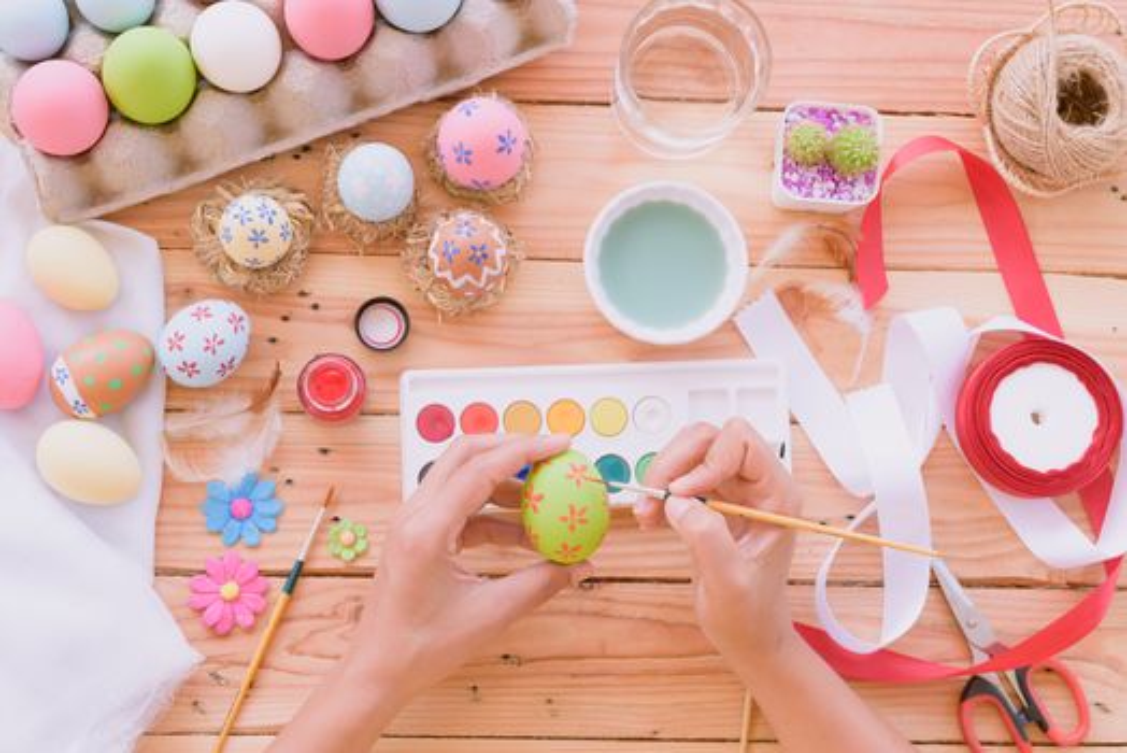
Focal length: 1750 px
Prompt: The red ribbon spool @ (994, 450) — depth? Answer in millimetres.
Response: Maybe 922 mm.

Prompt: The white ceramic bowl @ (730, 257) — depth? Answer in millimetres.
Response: Maybe 925 mm.

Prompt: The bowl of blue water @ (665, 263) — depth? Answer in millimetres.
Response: Maybe 926 mm.

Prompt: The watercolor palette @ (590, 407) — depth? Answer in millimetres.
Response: Maybe 923 mm.

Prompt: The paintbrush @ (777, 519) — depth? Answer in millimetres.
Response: Maybe 817 mm.

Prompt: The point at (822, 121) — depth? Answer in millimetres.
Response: Maybe 932 mm.

